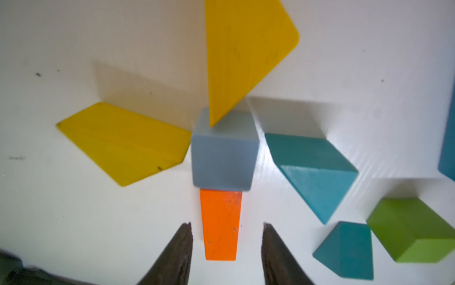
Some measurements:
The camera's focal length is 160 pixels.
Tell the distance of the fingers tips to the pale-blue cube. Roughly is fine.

It measures 5 centimeters.

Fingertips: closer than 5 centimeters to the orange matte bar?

Yes

